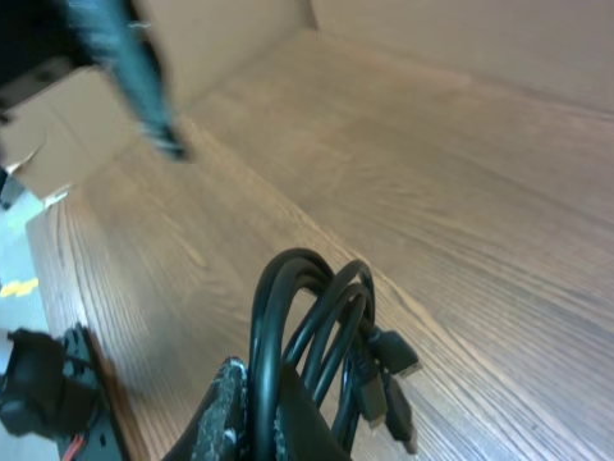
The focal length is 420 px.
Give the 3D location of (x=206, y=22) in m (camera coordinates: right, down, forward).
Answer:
(-0.228, -0.471, 0.918)

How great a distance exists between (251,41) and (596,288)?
873 millimetres

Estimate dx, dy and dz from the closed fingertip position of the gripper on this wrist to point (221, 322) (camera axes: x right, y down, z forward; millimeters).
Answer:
(-106, 88, 454)

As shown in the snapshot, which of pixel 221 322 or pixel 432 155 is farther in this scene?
pixel 432 155

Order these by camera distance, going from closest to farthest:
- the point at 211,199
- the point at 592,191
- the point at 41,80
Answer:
1. the point at 41,80
2. the point at 592,191
3. the point at 211,199

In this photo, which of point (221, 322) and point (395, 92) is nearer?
point (221, 322)

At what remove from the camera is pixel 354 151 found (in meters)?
0.683

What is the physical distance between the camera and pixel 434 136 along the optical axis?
25.78 inches

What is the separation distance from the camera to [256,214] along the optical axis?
2.162 feet

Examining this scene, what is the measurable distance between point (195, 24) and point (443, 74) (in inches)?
21.59

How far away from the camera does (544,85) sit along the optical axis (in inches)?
24.99

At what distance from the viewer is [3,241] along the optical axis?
2.540 meters

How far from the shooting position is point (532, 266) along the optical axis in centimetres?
47.8

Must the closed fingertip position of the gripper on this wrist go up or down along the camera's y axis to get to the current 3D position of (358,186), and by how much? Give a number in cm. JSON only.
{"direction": "up", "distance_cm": 10.1}

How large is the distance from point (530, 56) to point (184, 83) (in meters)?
0.697

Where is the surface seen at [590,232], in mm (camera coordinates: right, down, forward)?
(313, 2, 486)

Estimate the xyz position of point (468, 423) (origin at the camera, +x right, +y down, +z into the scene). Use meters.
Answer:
(0.149, 0.179, 0.399)

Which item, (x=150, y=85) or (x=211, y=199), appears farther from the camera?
(x=211, y=199)

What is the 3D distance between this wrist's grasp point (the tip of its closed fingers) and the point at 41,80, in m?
0.138

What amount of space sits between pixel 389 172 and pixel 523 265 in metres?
0.228

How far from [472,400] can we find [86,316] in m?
0.552

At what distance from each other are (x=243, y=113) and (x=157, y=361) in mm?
536

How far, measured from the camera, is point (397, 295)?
1.649ft

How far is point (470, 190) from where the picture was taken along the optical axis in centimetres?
56.9

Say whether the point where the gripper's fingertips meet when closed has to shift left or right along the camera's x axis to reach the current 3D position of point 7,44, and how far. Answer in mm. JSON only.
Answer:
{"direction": "left", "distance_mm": 93}

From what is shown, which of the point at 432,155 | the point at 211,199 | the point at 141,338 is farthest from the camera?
the point at 211,199

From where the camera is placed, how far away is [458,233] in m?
0.532
